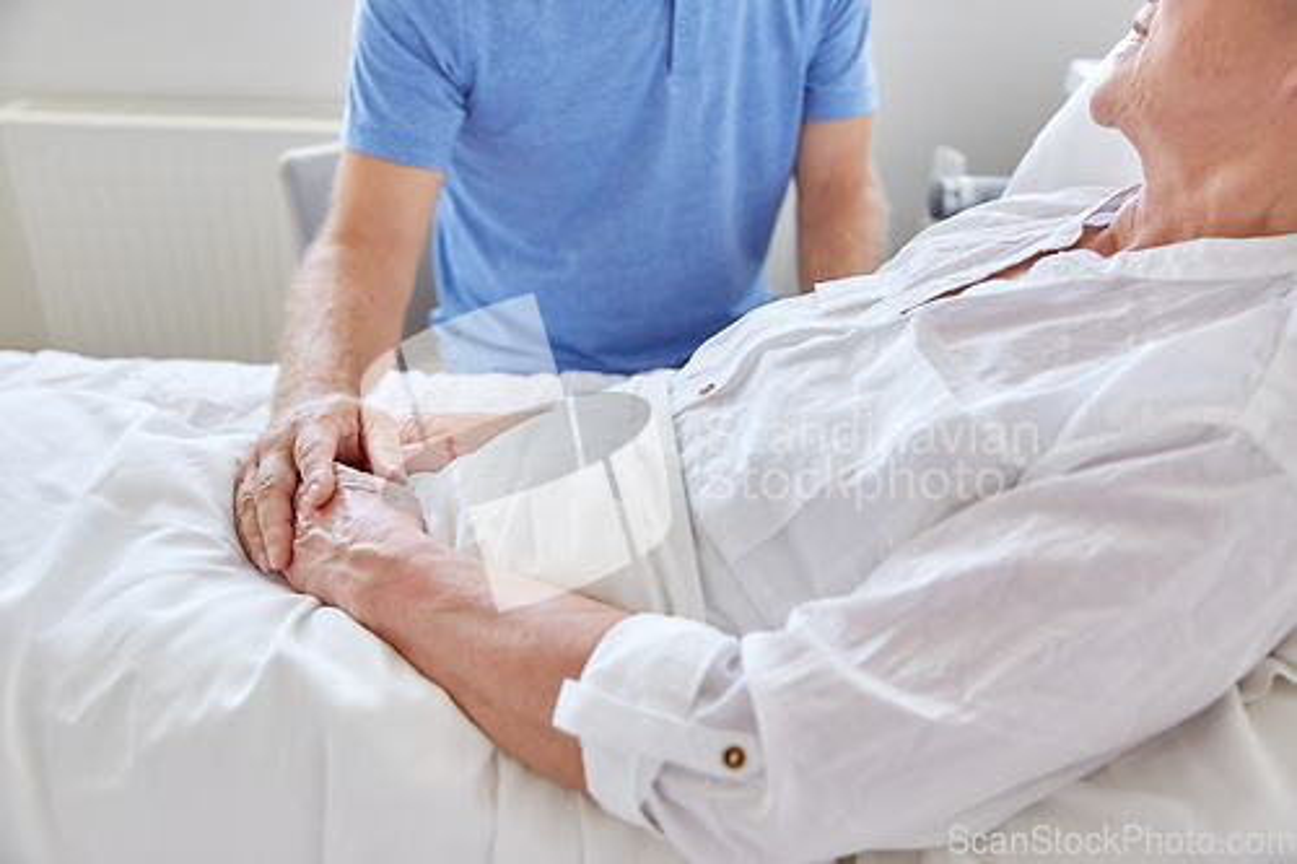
**Question:** Would you mind estimating how wide the shirt cuff at (649, 712) is?
**Answer:** That'd be about 13.5 cm.

**Question:** Estimate depth: the shirt cuff at (649, 712).
**Answer:** That's 98.9 cm.

